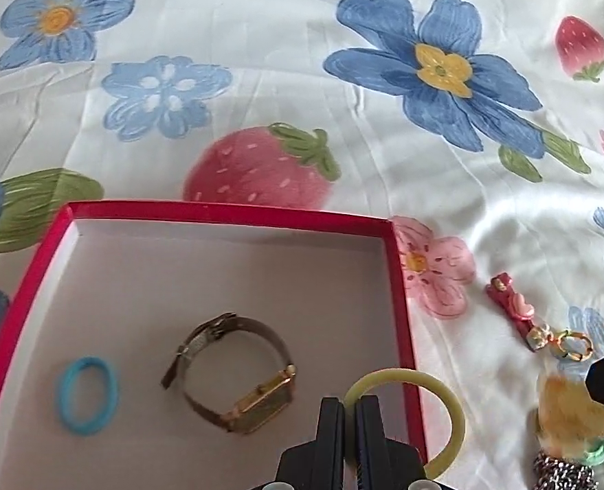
Please report how much more distance separates the camera from the red box at (218, 213) than from the brown-strap gold watch at (238, 375). Round it. -> 5 cm
What distance is the pink clip at (510, 302) from the camera at? Round it. -> 26 cm
Which is nearer in depth, point (502, 458) or point (537, 324)? -> point (502, 458)
How far off is point (286, 189) from whoever took this picture? Round it. -> 30 cm
How far does the camera sit from point (368, 438)? Round it. -> 9 cm
What depth would a depth sensor at the camera report for point (554, 126)? Round it. -> 46 cm
From the red box at (218, 213), how far is the pink clip at (510, 302)? Round it. -> 20 cm
